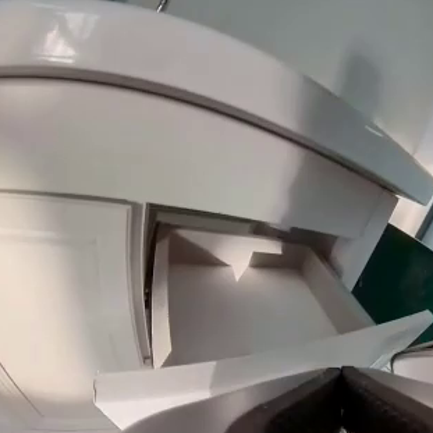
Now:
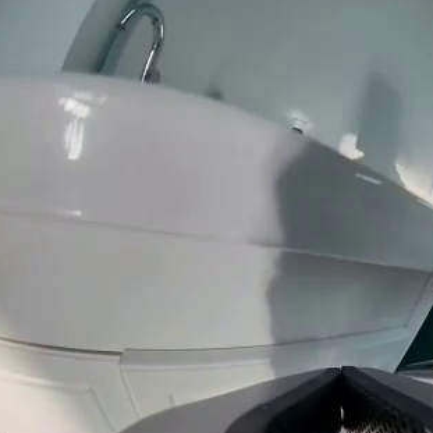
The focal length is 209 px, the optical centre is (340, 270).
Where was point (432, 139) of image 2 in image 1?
[416, 109]
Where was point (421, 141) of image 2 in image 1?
[404, 109]
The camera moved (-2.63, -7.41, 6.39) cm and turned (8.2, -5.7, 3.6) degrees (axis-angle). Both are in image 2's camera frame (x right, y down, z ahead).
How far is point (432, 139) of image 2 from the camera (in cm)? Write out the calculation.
In image 1: (416, 109)
Lens distortion: too large to triangulate
Depth ≈ 96.2 cm
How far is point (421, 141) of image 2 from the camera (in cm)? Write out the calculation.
In image 1: (404, 109)
Lens distortion: too large to triangulate
Depth ≈ 92.3 cm
